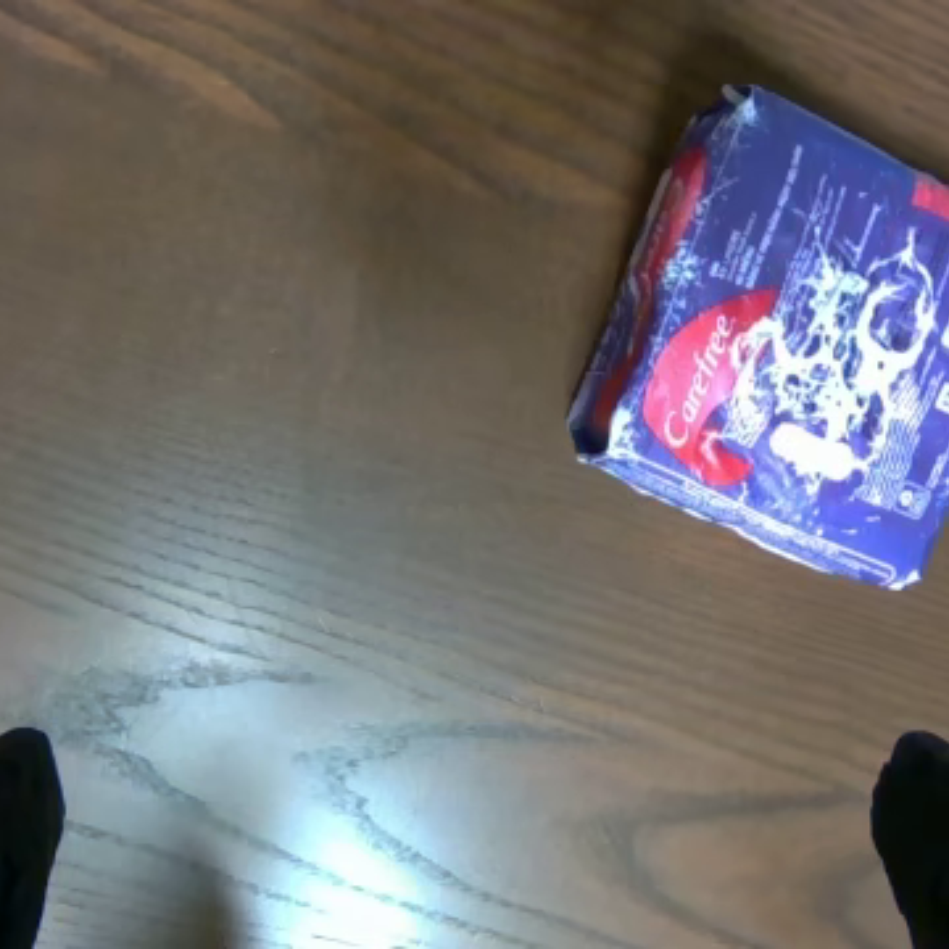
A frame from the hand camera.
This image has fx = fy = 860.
Only counting the approach direction, the purple packet is forward of the fingertip plane by 17.5 cm.
From the hand's current position, the purple packet is to the right.
